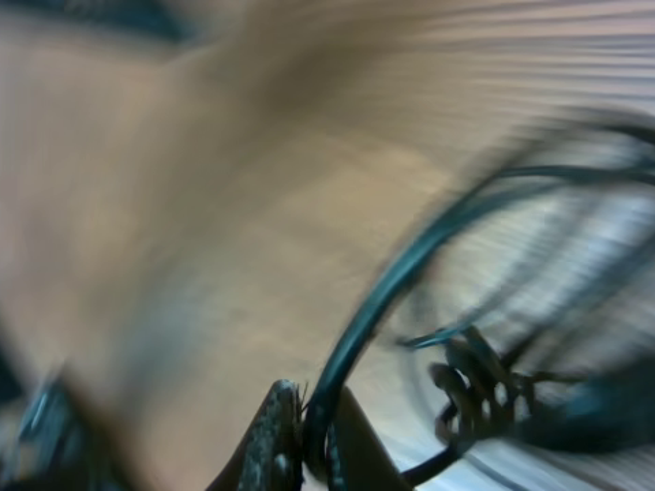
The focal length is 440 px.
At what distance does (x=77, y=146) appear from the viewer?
21.96 inches

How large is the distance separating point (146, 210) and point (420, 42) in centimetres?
31.2

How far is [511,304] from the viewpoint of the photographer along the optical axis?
244mm

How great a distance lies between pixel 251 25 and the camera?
39.0cm

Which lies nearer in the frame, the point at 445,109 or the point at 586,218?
the point at 586,218

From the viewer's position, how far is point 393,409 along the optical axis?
27.7cm

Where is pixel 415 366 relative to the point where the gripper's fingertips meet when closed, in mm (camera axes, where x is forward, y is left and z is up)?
(176, -55, -39)

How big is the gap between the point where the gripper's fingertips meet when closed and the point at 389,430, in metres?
0.204

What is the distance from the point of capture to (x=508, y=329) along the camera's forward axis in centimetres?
24.3

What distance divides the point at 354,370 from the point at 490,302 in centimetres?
10.1

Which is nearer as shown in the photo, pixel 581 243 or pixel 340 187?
pixel 581 243

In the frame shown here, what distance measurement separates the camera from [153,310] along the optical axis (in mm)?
429

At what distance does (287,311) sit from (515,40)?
232 mm

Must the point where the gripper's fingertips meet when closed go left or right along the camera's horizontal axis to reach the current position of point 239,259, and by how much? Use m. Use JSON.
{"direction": "left", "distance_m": 0.072}

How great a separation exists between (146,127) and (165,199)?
95mm

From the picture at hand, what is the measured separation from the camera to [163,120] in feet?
1.485

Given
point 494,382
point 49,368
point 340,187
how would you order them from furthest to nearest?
point 49,368 → point 340,187 → point 494,382

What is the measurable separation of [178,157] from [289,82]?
147mm

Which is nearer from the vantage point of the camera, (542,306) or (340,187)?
(542,306)

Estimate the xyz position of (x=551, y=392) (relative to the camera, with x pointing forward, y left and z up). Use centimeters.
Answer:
(22.8, -11.5, -7.5)

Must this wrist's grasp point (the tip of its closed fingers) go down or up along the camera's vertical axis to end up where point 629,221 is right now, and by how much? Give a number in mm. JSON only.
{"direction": "up", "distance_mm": 46}

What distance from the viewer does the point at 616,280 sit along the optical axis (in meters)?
0.217

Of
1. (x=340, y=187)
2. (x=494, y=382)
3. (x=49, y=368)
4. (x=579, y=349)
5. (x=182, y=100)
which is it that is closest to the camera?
(x=579, y=349)

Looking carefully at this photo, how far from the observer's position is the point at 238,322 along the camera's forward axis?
0.361 metres

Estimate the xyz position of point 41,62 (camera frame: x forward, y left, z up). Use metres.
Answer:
(0.654, 0.431, 0.277)

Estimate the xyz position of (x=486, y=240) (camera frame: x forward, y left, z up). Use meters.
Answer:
(0.254, -0.091, 0.003)

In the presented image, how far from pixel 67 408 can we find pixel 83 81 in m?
0.404
